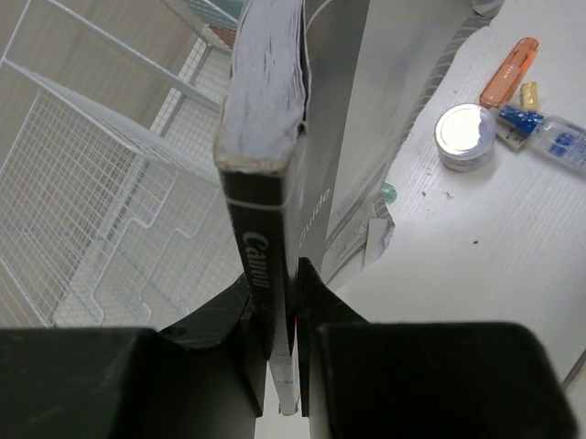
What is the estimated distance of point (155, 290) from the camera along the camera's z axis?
581 millimetres

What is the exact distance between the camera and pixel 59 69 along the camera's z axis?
48.9 centimetres

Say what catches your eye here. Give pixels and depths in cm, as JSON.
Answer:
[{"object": "thick black softcover manual", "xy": [275, 137], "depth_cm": 4.7}]

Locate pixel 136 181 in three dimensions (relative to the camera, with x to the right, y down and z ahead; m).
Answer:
(-0.286, -0.078, 0.643)

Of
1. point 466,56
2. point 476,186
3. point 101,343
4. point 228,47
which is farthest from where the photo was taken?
point 228,47

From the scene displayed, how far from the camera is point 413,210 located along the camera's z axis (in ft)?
1.401

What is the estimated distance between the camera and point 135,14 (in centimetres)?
53.6

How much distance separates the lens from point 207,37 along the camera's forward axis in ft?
1.962

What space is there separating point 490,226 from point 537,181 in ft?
0.217

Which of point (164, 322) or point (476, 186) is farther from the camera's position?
point (164, 322)

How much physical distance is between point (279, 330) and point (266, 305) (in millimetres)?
18

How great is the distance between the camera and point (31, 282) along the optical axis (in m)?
0.612

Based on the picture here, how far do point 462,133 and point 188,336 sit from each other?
38.0 centimetres

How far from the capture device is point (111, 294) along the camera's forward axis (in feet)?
2.063

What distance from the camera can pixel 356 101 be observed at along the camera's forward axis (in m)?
0.133

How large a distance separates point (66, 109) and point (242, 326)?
557 millimetres

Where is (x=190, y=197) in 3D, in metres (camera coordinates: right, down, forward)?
(-0.170, -0.045, 0.582)

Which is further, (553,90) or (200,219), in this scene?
(200,219)
